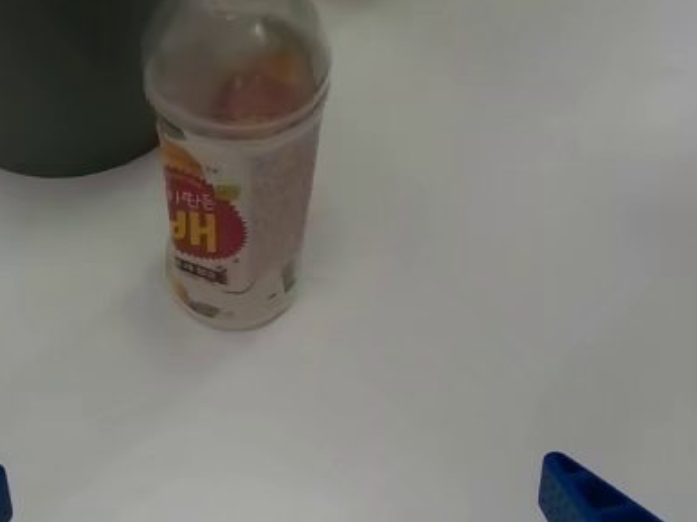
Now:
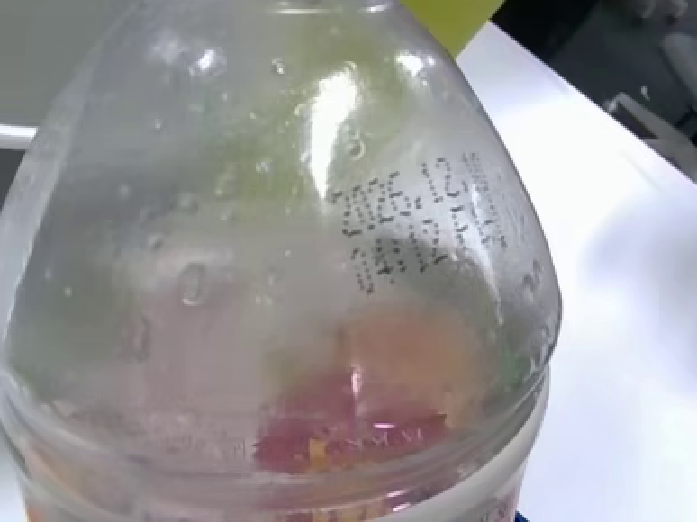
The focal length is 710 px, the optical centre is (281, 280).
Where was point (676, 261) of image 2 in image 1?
out of view
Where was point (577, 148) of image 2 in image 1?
out of view
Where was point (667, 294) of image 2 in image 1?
out of view
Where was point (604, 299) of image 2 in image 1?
out of view
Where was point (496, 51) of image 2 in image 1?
out of view
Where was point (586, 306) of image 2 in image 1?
out of view
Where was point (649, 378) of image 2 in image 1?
out of view
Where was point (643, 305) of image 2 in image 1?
out of view
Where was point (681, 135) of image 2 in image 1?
out of view
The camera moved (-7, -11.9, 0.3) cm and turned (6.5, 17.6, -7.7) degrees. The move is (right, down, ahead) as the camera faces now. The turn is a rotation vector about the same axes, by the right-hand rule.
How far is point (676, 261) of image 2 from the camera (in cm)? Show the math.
In image 1: out of view, so can't triangulate
Depth by eye ≈ 72.1 cm
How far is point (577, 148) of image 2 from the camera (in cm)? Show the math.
In image 1: out of view, so can't triangulate
Depth by eye ≈ 77.8 cm
